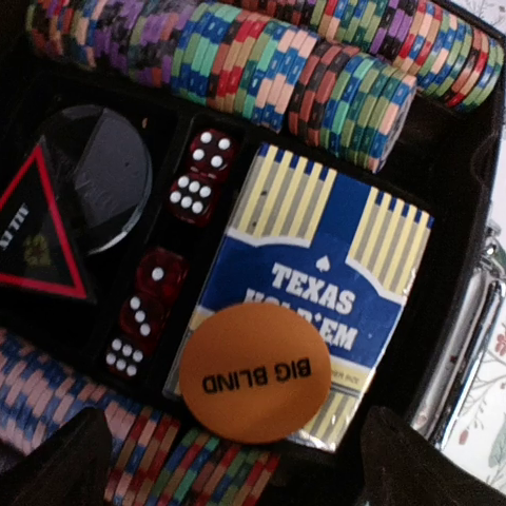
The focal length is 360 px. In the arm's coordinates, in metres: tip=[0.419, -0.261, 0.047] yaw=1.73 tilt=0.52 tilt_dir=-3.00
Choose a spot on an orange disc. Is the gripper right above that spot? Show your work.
Orange disc: pixel (255, 369)
Spot straight below the gripper: (236, 413)
Error right in the image ~ 0.006 m
Error up in the image ~ 0.014 m
Image right, in the arm's axes = (cos(yaw), sin(yaw)) = (cos(1.73), sin(1.73)) = (-0.159, 0.987)
Image up, in the arm's axes = (-sin(yaw), cos(yaw)) = (-0.987, -0.159)
Move = error right * image right + error up * image up = 0.006 * (-0.159, 0.987) + 0.014 * (-0.987, -0.159) = (-0.015, 0.004) m
Goal = tip + move = (0.419, -0.261) + (-0.015, 0.004) = (0.404, -0.257) m
Length of the move = sqrt((-0.015)**2 + 0.004**2) = 0.016 m
Lined up (within 0.02 m)? 0.016 < 0.02, so yes
